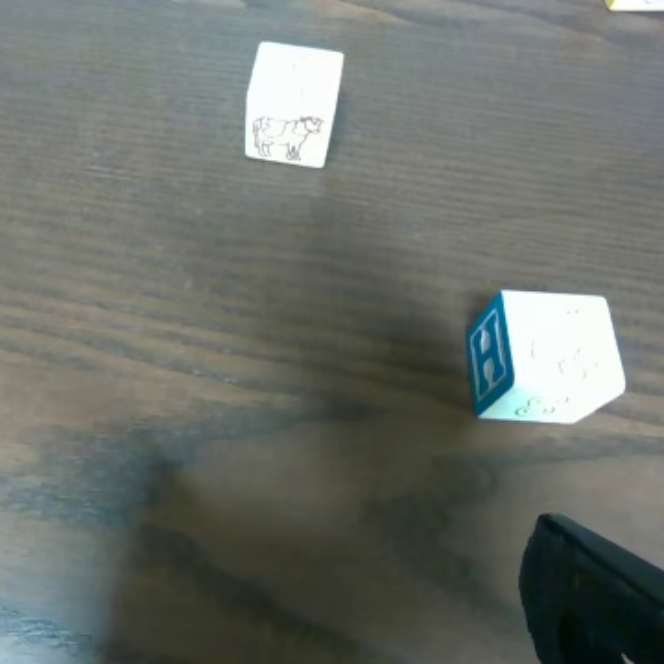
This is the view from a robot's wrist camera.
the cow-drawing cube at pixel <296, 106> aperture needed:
0.031 metres
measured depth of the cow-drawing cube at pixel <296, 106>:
0.202 metres
